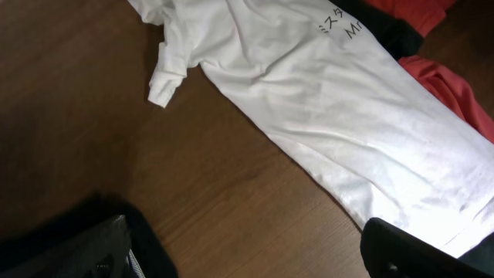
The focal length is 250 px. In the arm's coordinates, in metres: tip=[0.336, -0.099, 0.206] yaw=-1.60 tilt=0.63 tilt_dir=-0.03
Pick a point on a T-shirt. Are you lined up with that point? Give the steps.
T-shirt: at (332, 100)
Going straight down, the gripper lands at: (246, 202)
Offset right in the image ≈ 0.103 m
Offset up in the image ≈ 0.119 m
Image right, in the arm's axes = (cos(yaw), sin(yaw)) = (cos(-1.60), sin(-1.60)) = (-0.029, -1.000)
Image up, in the arm's axes = (-sin(yaw), cos(yaw)) = (1.000, -0.029)
Move = offset right × image right + offset up × image up = 0.103 × (-0.029, -1.000) + 0.119 × (1.000, -0.029) = (0.116, -0.106) m
New position = tip + move = (0.336, -0.099) + (0.116, -0.106) = (0.452, -0.205) m
Length of the move = √(0.116² + (-0.106)²) = 0.157 m
Lined up (within 0.02 m)? 0.157 ≥ 0.02, so no
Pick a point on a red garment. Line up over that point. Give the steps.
Red garment: at (451, 89)
Going straight down, the gripper lands at: (246, 202)
Offset right in the image ≈ 0.256 m
Offset up in the image ≈ 0.138 m
Image right, in the arm's axes = (cos(yaw), sin(yaw)) = (cos(-1.60), sin(-1.60)) = (-0.029, -1.000)
Image up, in the arm's axes = (-sin(yaw), cos(yaw)) = (1.000, -0.029)
Move = offset right × image right + offset up × image up = 0.256 × (-0.029, -1.000) + 0.138 × (1.000, -0.029) = (0.131, -0.260) m
New position = tip + move = (0.336, -0.099) + (0.131, -0.260) = (0.467, -0.359) m
Length of the move = √(0.131² + (-0.260)²) = 0.291 m
Lined up already (within 0.02 m)? 0.291 ≥ 0.02, so no
